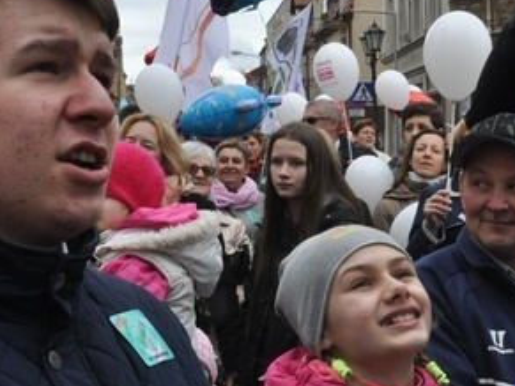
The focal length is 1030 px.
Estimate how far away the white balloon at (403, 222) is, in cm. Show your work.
Edge pixels: (415, 201), (402, 247)
Physical size ≈ 24.9 cm
Size in the image = √((415 - 402)² + (247 - 201)²) = 48 px
Depth = focal length × physical size / size in the image = 1030 × 24.9 / 48 = 534.3 cm
